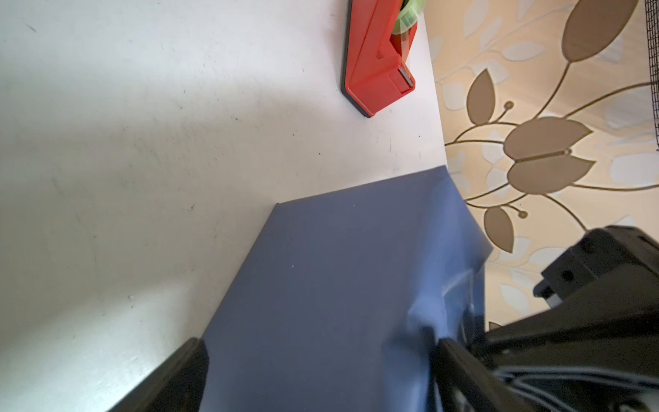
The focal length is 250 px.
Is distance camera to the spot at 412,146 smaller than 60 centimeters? Yep
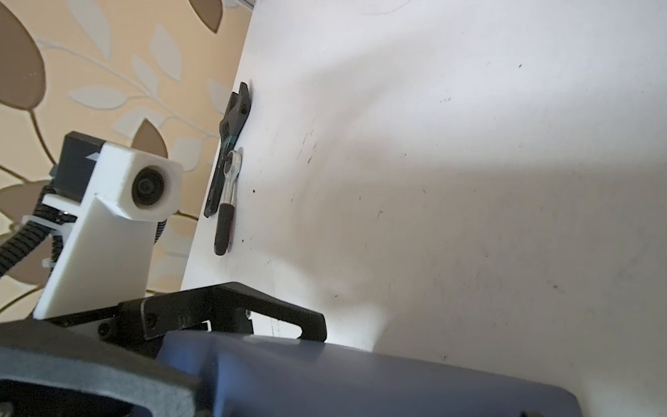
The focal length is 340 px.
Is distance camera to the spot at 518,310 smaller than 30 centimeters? Yep
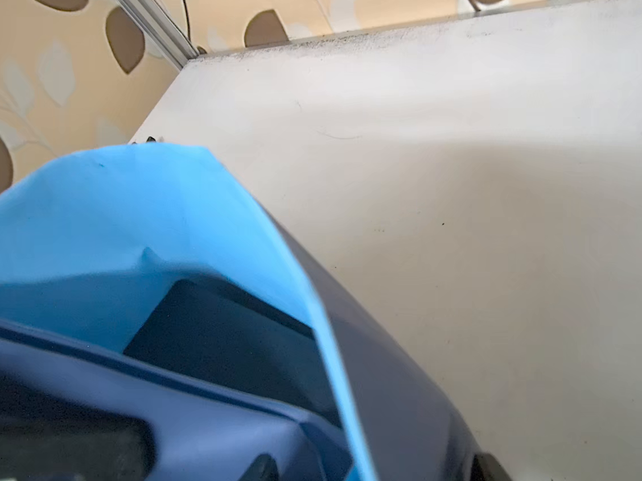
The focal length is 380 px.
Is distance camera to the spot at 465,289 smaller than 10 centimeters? Nope
